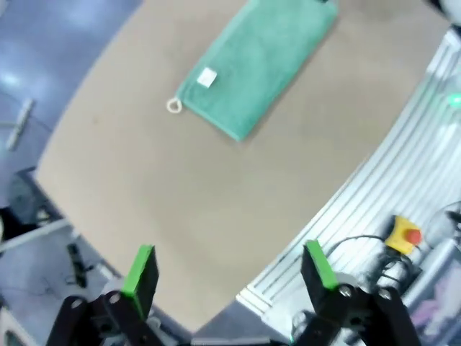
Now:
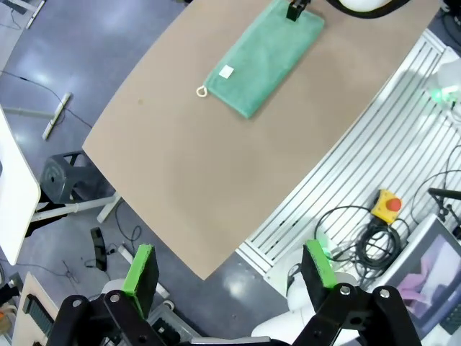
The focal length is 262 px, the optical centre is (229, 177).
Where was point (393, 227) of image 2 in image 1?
[408, 256]
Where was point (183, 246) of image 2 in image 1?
[165, 299]
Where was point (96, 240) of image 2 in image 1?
[73, 256]
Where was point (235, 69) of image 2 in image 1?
[220, 74]
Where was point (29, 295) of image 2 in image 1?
[7, 332]
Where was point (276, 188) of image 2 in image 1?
[278, 231]
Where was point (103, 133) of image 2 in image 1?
[56, 161]
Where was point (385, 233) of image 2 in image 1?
[398, 263]
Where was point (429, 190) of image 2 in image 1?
[446, 213]
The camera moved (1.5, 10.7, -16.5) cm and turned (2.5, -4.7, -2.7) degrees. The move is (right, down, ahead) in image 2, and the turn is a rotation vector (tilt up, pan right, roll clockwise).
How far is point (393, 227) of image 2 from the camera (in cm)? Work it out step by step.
Same point in image 1: (408, 256)
Lens distortion: too large to triangulate
Estimated depth ≈ 71.0 cm
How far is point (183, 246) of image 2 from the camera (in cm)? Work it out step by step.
Same point in image 1: (165, 299)
Lens distortion: too large to triangulate
Estimated depth ≈ 72.3 cm
